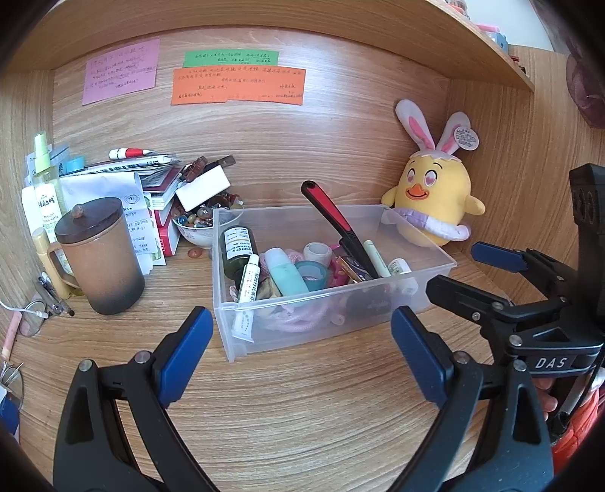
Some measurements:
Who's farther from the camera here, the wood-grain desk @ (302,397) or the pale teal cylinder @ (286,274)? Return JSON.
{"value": "pale teal cylinder"}
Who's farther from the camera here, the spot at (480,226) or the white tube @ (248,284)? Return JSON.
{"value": "spot at (480,226)"}
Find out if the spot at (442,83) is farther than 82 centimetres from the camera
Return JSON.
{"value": false}
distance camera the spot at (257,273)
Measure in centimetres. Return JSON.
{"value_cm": 22}
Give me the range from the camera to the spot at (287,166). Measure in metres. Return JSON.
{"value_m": 0.38}
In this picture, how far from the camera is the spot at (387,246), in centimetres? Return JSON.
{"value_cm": 35}
